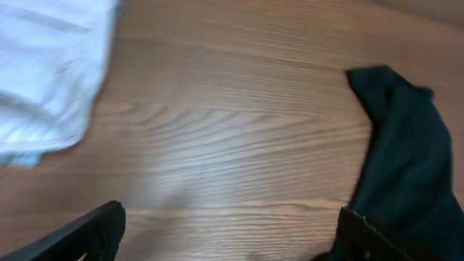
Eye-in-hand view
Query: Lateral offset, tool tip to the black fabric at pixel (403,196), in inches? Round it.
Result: Right 11 in
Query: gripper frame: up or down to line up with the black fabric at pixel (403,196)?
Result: Down
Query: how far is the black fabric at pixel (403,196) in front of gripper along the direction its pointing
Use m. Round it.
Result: ~0.21 m
